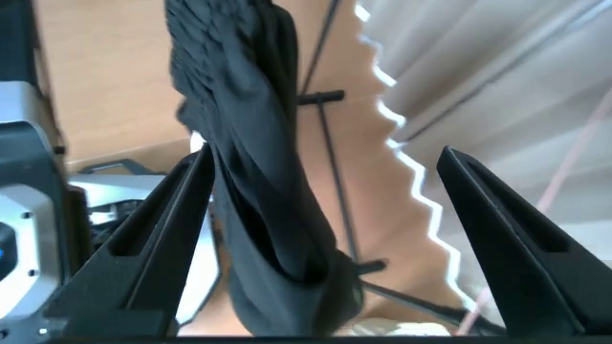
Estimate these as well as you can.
The distance between the lens and the surface at <351, 168> is 1.41 m.
The distance between the lens and the surface at <325, 185> is 1.37 m.
The distance between the lens and the surface at <359, 239> is 1.34 m.
The distance between the lens and the surface at <518, 37> is 0.82 m.
The distance between the lens and the surface at <448, 224> is 1.32 m.
The distance between the lens and the surface at <420, 168> is 1.46 m.
The surface at <98, 62> sits 1.25 m from the camera.
